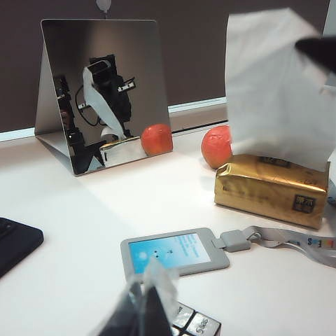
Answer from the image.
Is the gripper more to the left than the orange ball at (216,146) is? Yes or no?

Yes.

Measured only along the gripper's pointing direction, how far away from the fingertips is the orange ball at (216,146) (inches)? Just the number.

15.6

